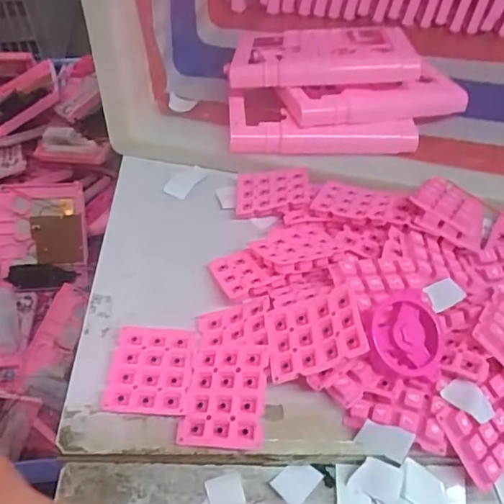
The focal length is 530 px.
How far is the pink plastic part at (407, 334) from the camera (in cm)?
31.3
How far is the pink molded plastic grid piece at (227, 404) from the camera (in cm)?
31.1
